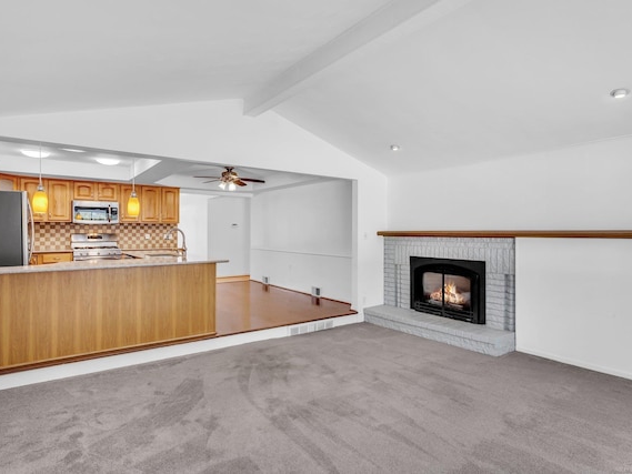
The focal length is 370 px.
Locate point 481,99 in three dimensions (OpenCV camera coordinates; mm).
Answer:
(1547, -1287, 3435)

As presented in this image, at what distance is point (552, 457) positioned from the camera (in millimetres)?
2207

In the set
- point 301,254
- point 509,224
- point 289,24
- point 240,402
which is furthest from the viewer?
point 301,254

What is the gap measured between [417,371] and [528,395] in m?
0.95

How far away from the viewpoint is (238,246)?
9.43m

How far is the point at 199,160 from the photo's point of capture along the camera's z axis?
4.14 m

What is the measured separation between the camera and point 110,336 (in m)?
3.78

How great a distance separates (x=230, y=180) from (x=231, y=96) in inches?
49.0

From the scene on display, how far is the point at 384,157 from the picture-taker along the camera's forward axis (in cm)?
520

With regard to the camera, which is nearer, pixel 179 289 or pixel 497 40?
pixel 497 40

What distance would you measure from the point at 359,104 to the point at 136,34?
244cm

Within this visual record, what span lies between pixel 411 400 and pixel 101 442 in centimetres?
223

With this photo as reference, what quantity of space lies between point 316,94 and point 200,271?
94.0 inches

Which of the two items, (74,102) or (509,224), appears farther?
(509,224)

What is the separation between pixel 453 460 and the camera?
2.20 m

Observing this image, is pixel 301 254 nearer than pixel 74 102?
No

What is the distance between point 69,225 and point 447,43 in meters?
6.97

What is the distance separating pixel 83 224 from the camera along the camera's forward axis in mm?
7001

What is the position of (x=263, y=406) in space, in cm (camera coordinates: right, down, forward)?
(-40, 132, 288)

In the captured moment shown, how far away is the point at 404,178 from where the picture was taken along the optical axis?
18.5 feet

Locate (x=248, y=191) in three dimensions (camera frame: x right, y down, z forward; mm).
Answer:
(-1576, -1064, 8676)

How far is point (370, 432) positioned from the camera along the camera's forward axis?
250 centimetres

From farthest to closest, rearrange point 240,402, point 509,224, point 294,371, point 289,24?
point 509,224, point 294,371, point 240,402, point 289,24
